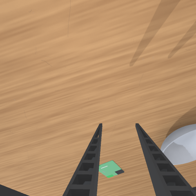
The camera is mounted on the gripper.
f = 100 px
1. is the gripper right of the bowl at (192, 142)
Answer yes or no.
no
2. I need the distance between the fingertips and the card. Report lengths in cm. No need to be exact. Number only.
22
3. how far in front of the tool tip is the bowl, along the approach
Report lengths in cm. No need to be exact. Number only.
8
4. vertical offset of the bowl from the tool axis in the gripper's frame? Report lengths in cm. No need to be exact.
down by 12
